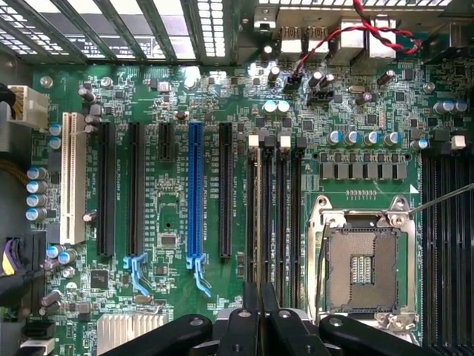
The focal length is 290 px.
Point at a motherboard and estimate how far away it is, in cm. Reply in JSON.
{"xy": [188, 183], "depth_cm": 19.8}
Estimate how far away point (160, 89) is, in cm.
20.6
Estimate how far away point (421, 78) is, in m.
0.209
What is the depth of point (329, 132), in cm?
20.6
